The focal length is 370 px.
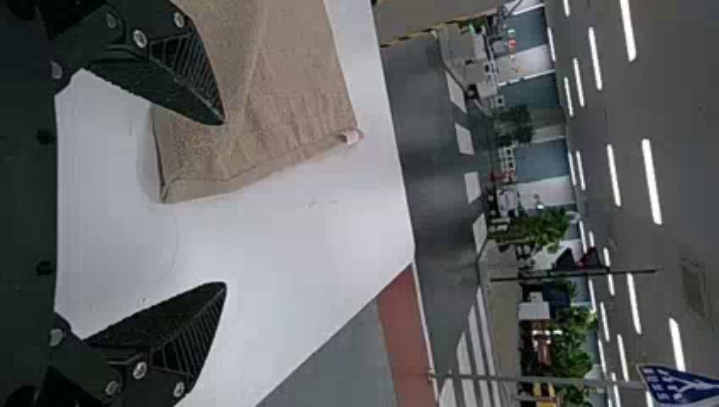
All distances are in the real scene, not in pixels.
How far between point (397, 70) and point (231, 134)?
3.787 m

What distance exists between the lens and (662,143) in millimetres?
4738

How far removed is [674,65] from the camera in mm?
4061

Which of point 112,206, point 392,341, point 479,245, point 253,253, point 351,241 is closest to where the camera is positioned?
point 112,206

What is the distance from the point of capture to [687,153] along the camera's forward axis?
161.02 inches

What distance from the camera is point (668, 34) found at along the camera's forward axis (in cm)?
410.3

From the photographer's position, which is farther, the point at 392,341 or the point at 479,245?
the point at 479,245

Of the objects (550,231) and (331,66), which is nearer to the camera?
(331,66)

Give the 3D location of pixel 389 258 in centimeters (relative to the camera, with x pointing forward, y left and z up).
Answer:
(56.3, -3.7, -8.6)

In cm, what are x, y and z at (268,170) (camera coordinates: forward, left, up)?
(32.1, 8.4, 2.7)

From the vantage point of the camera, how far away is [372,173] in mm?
552

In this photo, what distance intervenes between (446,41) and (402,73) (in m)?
3.310

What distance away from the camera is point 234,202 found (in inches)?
11.52

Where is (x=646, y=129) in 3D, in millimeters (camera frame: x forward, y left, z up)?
(5220, -4033, 1034)

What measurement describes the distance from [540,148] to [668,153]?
9.106 metres

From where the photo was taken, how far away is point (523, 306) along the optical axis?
11327 millimetres

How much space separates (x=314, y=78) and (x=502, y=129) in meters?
13.889

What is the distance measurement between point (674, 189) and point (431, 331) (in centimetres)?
373.2

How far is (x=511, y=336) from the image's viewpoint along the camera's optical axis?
8762mm

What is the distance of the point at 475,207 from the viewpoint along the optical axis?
7248 mm

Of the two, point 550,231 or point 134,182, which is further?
point 550,231

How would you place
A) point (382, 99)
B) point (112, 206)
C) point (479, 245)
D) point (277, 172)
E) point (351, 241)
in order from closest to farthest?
1. point (112, 206)
2. point (277, 172)
3. point (351, 241)
4. point (382, 99)
5. point (479, 245)

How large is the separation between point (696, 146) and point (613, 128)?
3.451m
